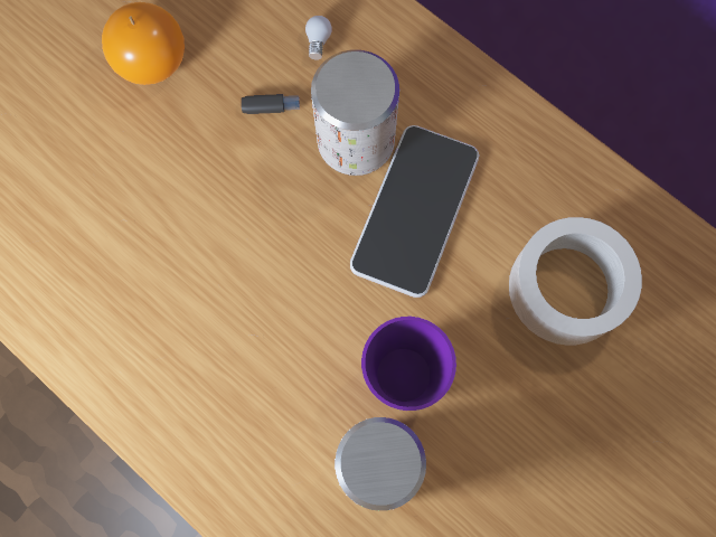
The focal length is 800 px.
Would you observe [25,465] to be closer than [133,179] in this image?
No

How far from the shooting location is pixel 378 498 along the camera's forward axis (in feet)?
1.86

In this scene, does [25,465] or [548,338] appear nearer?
[548,338]

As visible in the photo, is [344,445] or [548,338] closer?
[344,445]

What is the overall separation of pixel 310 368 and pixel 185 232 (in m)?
0.17

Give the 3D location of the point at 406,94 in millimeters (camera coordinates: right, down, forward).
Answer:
(48, -170, 779)

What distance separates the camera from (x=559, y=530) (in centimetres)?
67.6

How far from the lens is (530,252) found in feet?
2.26

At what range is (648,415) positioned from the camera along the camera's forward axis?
2.296 ft

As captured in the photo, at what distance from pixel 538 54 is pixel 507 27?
0.07 m

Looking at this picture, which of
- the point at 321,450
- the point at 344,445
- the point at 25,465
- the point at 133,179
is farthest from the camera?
the point at 25,465

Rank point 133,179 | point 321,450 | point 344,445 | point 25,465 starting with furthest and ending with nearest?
point 25,465
point 133,179
point 321,450
point 344,445

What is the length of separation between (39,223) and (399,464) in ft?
1.36

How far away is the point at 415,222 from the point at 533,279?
0.12 meters

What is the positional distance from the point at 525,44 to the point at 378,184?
2.048 ft

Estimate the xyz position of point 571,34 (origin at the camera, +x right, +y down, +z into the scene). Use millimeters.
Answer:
(310, -341, 1156)

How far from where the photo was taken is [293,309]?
725 mm

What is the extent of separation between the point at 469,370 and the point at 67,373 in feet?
1.18

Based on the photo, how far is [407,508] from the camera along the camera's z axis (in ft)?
2.23

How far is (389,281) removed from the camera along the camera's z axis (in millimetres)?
723

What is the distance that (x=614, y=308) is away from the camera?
0.68 metres

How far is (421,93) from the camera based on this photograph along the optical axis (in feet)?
2.56

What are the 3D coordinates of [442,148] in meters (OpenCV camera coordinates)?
(0.080, -0.114, 0.755)
